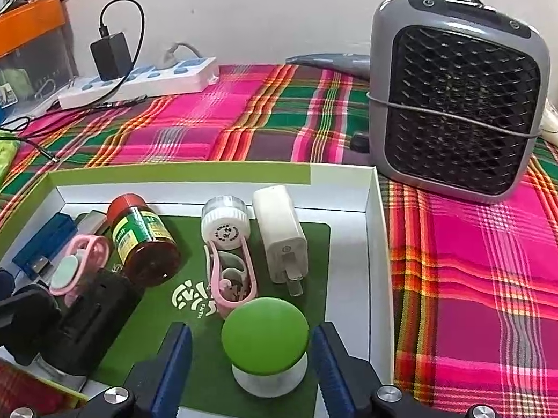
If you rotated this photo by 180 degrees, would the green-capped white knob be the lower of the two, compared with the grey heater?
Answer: No.
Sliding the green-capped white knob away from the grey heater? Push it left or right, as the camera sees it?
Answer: Left.
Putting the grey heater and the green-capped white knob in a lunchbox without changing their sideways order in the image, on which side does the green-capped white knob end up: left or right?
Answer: Left.
